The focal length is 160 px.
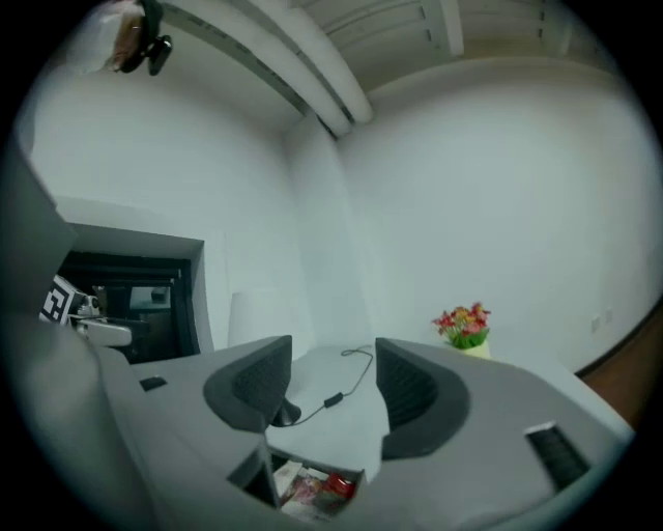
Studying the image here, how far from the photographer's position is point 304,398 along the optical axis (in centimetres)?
40.4

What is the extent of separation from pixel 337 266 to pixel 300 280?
0.260 m

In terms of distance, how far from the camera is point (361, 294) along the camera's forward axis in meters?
0.821

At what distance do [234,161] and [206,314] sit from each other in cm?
83.8

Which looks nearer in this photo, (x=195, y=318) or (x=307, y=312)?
(x=195, y=318)

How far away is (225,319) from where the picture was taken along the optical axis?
0.525m

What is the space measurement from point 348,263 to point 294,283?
0.346 meters

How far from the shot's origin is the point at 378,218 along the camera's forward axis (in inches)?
38.18

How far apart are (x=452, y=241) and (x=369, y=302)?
56.5cm

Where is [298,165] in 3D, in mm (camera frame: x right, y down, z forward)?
(-277, -788, 1137)

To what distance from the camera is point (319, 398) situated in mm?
396

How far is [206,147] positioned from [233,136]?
26.5 centimetres

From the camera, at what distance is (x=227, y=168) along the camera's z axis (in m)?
0.685

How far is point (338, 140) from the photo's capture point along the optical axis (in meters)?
1.179

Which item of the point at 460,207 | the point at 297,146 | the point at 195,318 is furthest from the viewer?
the point at 297,146

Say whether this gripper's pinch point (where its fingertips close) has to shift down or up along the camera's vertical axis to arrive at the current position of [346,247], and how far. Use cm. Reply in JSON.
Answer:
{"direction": "up", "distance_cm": 14.0}

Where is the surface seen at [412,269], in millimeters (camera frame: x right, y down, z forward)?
(456, 38, 836)

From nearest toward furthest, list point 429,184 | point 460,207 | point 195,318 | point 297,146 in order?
1. point 195,318
2. point 460,207
3. point 429,184
4. point 297,146

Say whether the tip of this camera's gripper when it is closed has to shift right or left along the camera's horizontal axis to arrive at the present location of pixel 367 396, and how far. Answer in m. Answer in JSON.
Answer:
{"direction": "right", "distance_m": 0.107}

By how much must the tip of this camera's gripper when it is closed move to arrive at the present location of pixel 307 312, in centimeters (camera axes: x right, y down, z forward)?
(-15.4, 26.1, 83.6)

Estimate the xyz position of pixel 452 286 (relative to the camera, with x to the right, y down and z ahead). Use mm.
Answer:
(634, 129, 709)

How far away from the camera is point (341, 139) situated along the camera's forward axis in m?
1.166

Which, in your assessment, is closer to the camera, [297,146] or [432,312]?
[432,312]

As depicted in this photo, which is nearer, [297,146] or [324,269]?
[324,269]

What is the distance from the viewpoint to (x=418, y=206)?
0.834 meters

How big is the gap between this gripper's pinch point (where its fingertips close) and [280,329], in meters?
0.257

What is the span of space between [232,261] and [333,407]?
26.17 inches
